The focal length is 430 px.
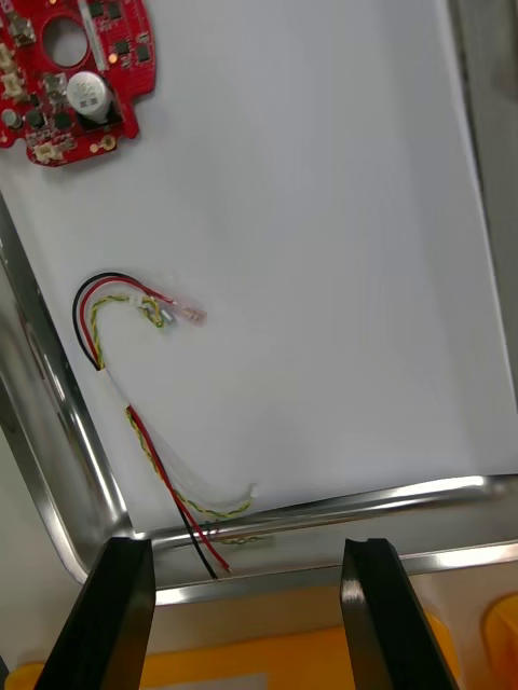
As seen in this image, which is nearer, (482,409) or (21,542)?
(482,409)

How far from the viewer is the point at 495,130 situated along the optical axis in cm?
16.2

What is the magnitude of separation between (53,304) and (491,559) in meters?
0.241

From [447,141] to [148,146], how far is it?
0.422 feet

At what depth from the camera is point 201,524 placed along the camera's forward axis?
23.8 cm

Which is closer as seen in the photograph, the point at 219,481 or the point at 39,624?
the point at 219,481

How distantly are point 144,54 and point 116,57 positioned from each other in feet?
0.039

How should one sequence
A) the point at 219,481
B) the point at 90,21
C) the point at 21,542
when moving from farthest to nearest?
the point at 21,542, the point at 219,481, the point at 90,21

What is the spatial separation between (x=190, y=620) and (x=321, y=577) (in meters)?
0.109

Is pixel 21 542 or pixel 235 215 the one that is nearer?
pixel 235 215

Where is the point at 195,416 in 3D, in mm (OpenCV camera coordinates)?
(-28, 38, 223)

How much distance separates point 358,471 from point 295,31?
0.202 meters

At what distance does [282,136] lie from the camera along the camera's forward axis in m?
0.183

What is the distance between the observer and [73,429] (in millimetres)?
228

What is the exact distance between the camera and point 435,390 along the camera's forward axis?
202mm

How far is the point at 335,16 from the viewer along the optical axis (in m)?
0.169

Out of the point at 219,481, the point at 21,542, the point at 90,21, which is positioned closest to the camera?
the point at 90,21

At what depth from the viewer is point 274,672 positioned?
236 millimetres

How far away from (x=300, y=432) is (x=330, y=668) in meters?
0.132

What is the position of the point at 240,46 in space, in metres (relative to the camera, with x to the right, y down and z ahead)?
(-0.004, -0.124, 0.176)

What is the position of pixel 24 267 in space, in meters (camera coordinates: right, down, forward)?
(-0.114, -0.039, 0.213)

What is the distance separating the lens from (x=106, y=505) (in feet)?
0.785

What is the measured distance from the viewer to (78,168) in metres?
0.197
